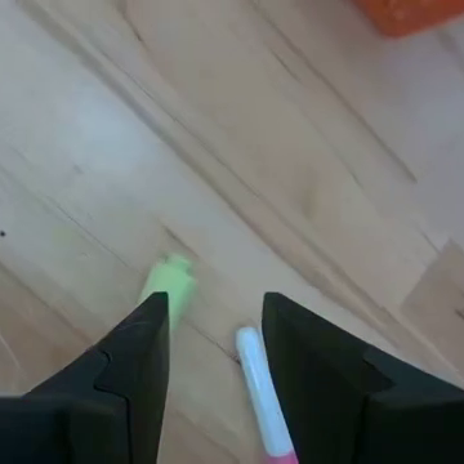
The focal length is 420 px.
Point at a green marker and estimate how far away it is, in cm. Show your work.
Location: (170, 279)
Edges: (147, 278), (189, 299)
Size in pixels = sqrt((189 - 147)^2 + (299 - 278)^2) = 47 px
True size ≈ 2.0 cm
Depth = focal length * true size / size in pixels = 420 * 2.0 / 47 = 17.9 cm
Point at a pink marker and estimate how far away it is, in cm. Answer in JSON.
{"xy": [276, 440], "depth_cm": 16.8}
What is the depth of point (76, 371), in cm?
6.5
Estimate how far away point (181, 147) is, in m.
0.17
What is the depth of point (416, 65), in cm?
19.7
